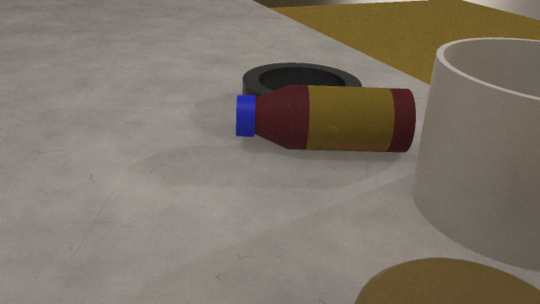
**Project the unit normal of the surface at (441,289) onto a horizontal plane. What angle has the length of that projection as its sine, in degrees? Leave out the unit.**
0

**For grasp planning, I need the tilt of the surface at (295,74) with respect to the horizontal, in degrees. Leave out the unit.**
90

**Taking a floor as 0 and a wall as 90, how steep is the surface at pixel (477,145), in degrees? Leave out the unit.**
89

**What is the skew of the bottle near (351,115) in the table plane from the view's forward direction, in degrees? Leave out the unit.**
87

